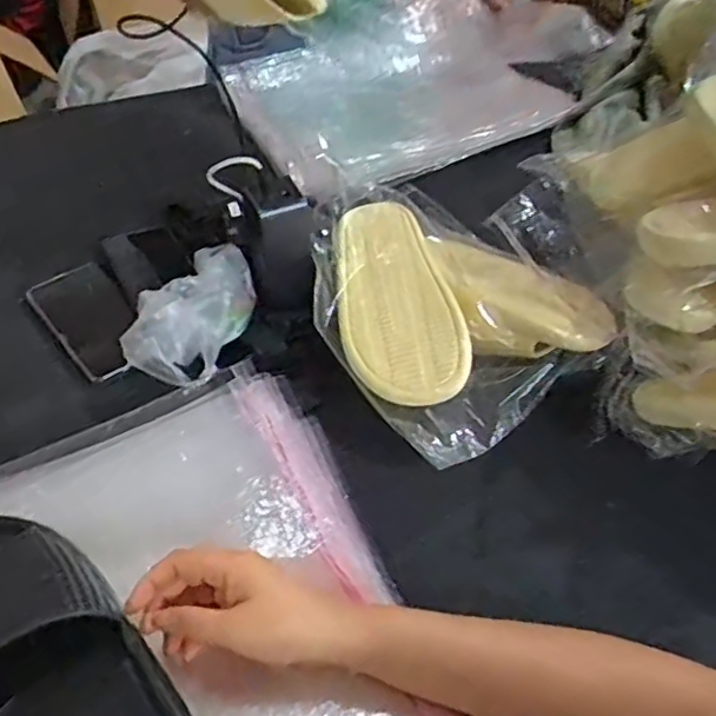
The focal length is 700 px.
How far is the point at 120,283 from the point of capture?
707 mm

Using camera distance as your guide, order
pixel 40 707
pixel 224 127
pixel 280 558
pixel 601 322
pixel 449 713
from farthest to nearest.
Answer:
pixel 224 127 → pixel 601 322 → pixel 280 558 → pixel 449 713 → pixel 40 707

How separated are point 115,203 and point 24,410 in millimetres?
264

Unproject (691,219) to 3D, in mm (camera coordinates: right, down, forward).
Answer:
(252, -104, 528)

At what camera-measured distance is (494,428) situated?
1.803 feet

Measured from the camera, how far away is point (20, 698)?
15.53 inches

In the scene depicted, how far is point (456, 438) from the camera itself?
53.3 cm

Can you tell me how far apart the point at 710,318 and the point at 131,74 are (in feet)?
7.275

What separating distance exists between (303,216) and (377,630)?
1.173ft

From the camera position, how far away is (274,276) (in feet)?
2.097

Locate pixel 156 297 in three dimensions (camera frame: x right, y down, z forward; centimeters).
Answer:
(-18.1, -5.4, 62.8)

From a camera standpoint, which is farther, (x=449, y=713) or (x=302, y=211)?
(x=302, y=211)

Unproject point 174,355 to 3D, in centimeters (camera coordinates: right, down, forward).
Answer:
(-16.1, -0.3, 61.5)

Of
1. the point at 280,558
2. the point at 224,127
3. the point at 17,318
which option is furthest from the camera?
the point at 224,127

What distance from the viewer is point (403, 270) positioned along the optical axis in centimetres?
64.1

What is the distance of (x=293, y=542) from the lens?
19.12 inches

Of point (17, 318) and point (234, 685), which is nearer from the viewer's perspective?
point (234, 685)

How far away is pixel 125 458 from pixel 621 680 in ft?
1.176

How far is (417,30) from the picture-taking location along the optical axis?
0.982m

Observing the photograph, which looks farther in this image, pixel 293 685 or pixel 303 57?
pixel 303 57

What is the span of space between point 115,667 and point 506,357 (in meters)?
0.360

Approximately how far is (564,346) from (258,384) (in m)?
0.248

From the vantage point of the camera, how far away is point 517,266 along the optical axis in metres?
0.637
